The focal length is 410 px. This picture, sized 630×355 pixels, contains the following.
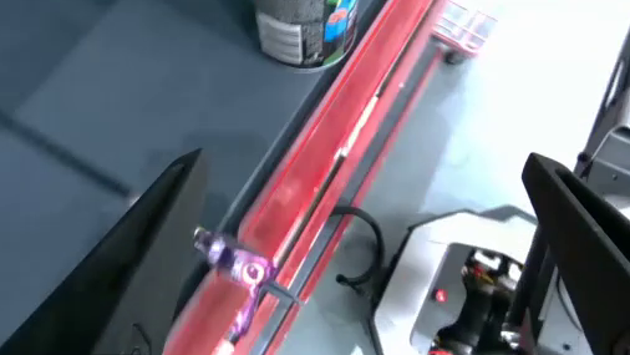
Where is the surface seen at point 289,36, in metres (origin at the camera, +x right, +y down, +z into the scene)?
(-0.014, -0.078, 0.229)

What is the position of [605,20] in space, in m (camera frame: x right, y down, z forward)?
(1.092, -0.590, 1.475)

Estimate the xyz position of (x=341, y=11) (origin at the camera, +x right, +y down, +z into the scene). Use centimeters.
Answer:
(1.5, -8.9, 22.1)

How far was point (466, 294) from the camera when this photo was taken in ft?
3.140

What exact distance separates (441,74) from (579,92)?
50.5 cm

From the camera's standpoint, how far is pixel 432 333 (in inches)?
36.34

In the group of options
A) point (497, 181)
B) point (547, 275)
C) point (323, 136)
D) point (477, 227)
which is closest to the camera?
point (323, 136)

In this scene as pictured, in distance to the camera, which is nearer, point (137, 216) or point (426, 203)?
point (137, 216)

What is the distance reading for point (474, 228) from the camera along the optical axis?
3.294 ft

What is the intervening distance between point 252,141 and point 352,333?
0.930m

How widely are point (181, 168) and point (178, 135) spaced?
12.8cm

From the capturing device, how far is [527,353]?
35.8 cm

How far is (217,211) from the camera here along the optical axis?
0.718 feet

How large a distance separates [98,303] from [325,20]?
7.31 inches

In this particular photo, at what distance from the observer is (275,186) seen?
0.744ft

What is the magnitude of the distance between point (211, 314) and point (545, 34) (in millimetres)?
1611

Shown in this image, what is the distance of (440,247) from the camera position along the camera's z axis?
3.215ft

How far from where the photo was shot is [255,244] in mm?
227

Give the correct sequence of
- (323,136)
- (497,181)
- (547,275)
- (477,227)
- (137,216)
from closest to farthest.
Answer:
(137,216)
(323,136)
(547,275)
(477,227)
(497,181)

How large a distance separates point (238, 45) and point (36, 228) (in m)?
0.148

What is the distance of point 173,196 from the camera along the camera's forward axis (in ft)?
0.334

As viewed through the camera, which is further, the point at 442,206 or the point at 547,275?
the point at 442,206

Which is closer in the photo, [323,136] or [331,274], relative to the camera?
[323,136]
